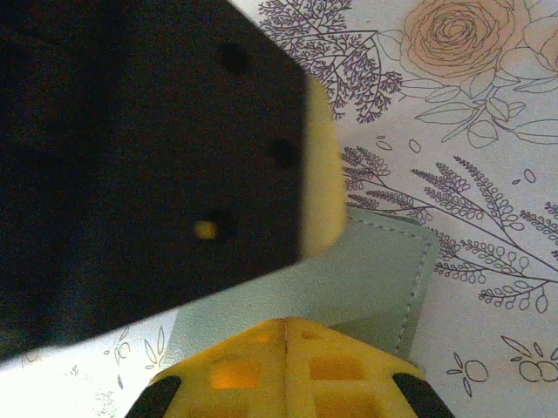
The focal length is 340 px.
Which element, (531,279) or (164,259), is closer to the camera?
(164,259)

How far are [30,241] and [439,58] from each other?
0.132m

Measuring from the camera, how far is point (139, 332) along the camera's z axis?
141 millimetres

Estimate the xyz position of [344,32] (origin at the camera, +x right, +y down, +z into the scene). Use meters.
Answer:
(0.026, -0.073, 0.140)

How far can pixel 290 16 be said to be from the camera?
153 mm

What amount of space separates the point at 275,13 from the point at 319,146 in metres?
0.122

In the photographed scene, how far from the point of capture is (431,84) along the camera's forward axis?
120 mm

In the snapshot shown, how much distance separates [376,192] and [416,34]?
0.208 feet

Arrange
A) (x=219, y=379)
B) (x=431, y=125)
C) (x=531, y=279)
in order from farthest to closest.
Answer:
(x=431, y=125)
(x=531, y=279)
(x=219, y=379)

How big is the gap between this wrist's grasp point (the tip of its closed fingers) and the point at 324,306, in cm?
1.5

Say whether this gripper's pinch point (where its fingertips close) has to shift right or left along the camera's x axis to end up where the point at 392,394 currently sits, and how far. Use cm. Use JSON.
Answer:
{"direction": "right", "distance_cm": 1.8}

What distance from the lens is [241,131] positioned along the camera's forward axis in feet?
0.177

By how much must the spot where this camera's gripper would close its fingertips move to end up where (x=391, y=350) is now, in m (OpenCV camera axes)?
(0.029, 0.004, 0.000)

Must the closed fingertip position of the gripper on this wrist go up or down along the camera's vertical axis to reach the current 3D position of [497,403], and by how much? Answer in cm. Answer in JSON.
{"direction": "down", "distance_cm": 1.7}

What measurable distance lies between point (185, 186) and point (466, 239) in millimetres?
91

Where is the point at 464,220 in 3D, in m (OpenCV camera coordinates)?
(0.057, 0.004, 0.105)

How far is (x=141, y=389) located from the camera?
0.134 m

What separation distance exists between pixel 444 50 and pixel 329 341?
0.357ft

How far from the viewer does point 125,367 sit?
0.456ft

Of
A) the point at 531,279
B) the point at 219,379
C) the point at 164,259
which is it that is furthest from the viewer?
the point at 531,279

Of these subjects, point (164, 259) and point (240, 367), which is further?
point (240, 367)

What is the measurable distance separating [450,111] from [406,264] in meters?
0.058

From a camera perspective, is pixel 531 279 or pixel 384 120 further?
pixel 384 120

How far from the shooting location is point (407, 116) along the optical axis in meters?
0.121

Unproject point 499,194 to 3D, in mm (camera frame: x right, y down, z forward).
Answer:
(67, -4, 103)

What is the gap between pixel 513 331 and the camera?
0.307 feet

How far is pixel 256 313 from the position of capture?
0.112 meters
